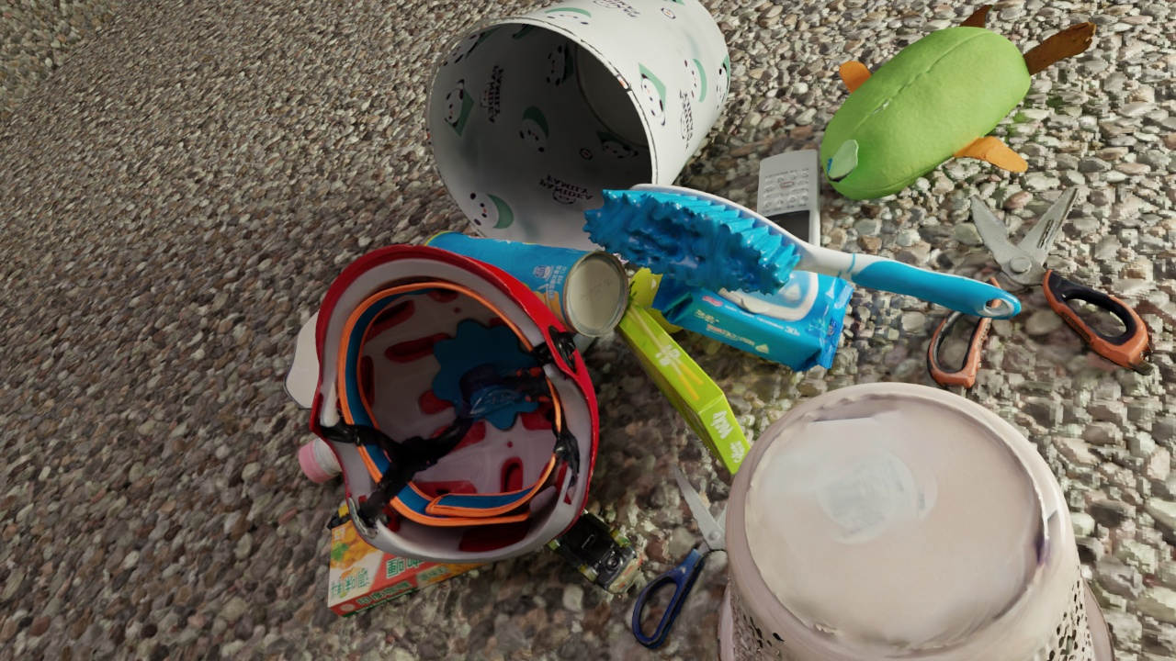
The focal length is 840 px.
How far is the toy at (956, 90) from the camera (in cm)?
75.7
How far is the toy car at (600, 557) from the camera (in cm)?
64.0
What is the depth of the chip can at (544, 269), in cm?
73.1
